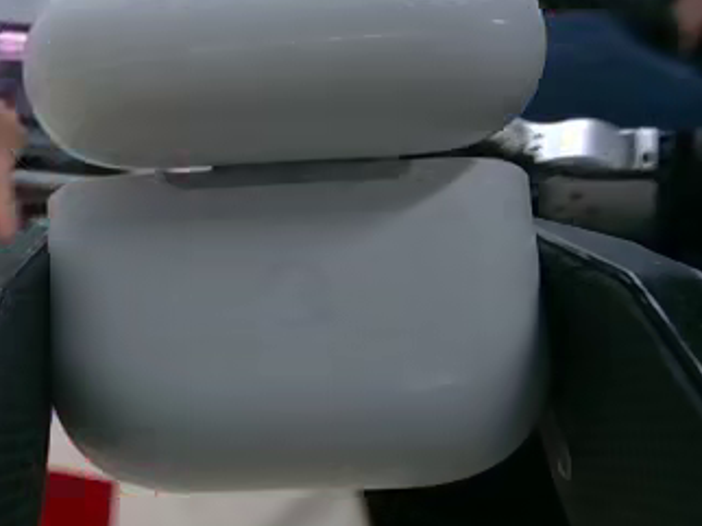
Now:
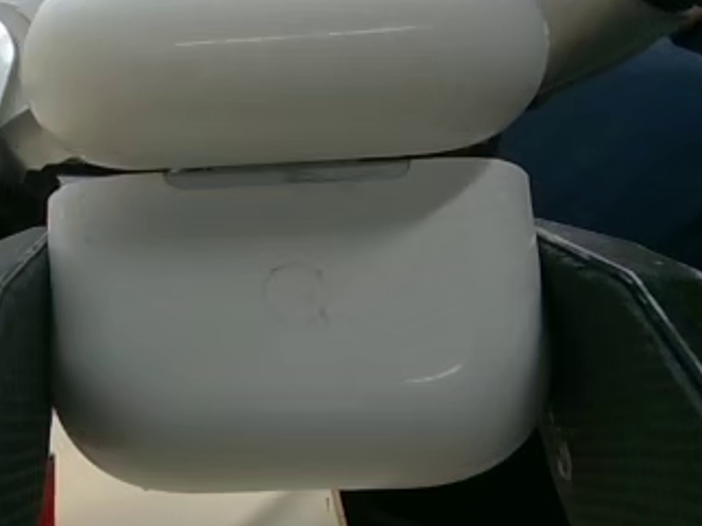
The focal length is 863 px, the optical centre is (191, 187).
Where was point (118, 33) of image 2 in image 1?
moved
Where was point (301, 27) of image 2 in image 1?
moved
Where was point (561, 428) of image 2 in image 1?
on the gripper
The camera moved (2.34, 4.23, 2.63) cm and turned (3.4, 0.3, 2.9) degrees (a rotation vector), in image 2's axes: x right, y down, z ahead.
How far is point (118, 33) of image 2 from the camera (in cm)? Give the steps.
Match in image 1: it moved, so can't triangulate
Depth by eye: about 8.0 cm
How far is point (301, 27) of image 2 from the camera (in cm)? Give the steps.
Match in image 1: it moved, so can't triangulate
Depth by eye: about 7.9 cm
